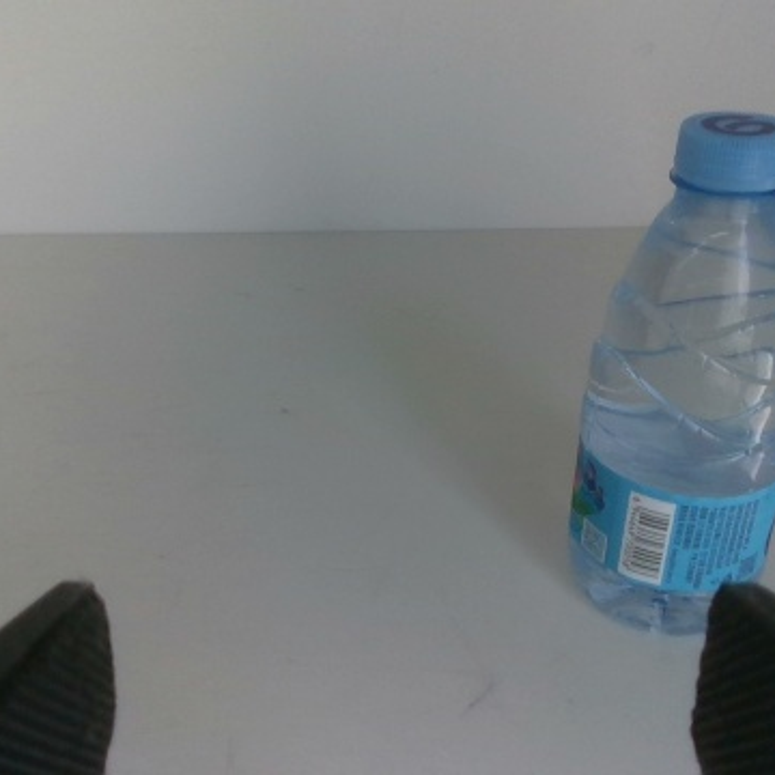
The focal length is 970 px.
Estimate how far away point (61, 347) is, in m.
0.51
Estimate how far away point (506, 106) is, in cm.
58.9
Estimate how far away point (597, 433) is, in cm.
30.3
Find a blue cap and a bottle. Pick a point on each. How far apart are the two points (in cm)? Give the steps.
Blue cap: at (735, 147), depth: about 24.7 cm
Bottle: at (696, 358), depth: about 27.1 cm
Gap in the image plane: about 5.2 cm
Depth gap = 27.1 - 24.7 = 2.4 cm
Straight-line distance = sqrt(gap in the image plane^2 + depth gap^2) = sqrt(5.2^2 + 2.4^2) = 5.7 cm
